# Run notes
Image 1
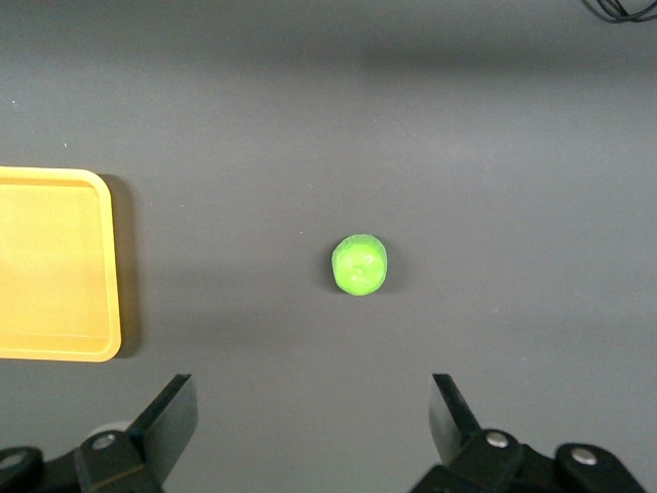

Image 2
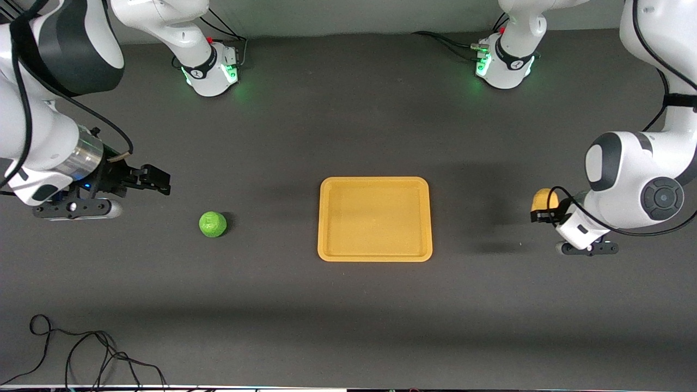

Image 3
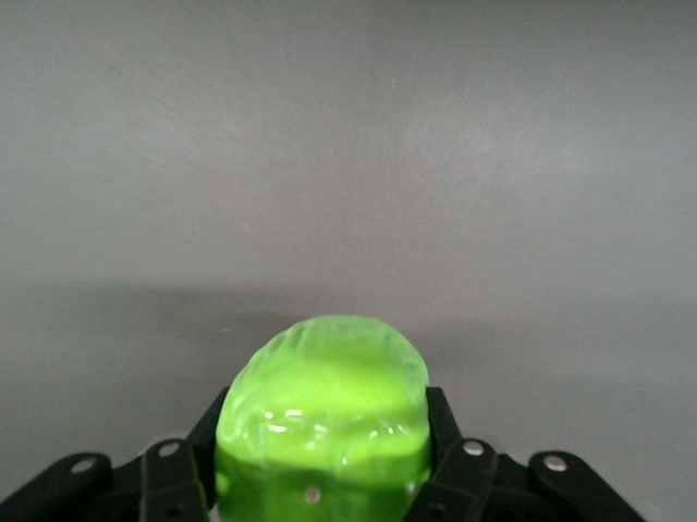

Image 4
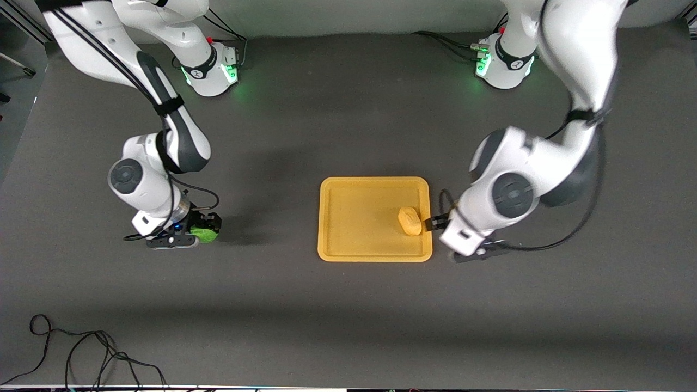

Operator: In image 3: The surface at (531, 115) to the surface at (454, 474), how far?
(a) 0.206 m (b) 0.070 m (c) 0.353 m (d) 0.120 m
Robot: (a)
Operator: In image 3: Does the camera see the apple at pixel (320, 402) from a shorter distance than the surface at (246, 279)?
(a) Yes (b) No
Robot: (a)
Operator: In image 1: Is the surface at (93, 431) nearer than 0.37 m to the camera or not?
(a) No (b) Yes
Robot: (a)
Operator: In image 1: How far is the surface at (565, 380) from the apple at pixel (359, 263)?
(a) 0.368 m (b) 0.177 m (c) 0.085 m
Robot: (a)
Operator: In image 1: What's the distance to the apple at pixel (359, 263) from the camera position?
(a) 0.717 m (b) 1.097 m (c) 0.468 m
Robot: (c)
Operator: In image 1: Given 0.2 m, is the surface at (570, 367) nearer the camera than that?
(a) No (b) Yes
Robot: (a)
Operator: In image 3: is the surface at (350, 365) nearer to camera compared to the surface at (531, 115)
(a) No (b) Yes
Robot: (b)
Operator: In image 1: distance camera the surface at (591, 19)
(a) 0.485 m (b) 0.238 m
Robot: (a)
